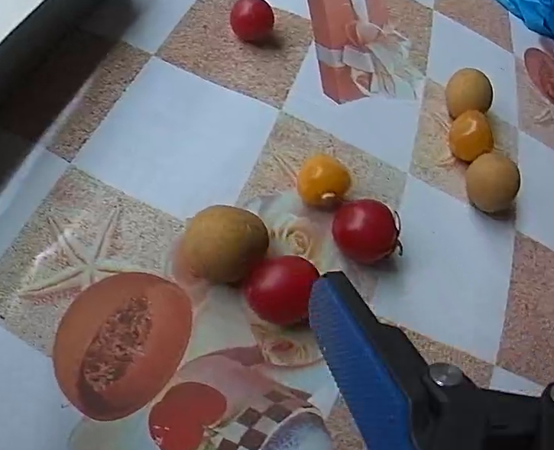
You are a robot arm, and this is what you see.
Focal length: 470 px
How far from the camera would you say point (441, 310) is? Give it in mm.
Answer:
182 mm
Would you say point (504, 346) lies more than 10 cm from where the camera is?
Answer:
Yes
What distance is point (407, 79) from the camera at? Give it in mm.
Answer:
232 mm
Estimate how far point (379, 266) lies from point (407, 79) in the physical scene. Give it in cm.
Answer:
10.5 cm
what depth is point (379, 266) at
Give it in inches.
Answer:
7.2 in
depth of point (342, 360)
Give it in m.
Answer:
0.105 m
